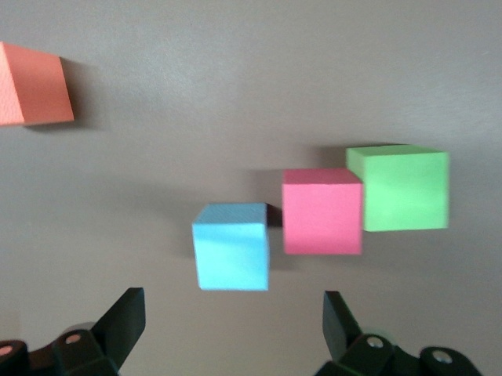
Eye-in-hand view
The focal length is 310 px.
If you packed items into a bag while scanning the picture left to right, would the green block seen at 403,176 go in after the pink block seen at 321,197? yes
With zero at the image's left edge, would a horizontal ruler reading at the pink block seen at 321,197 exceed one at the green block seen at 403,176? no
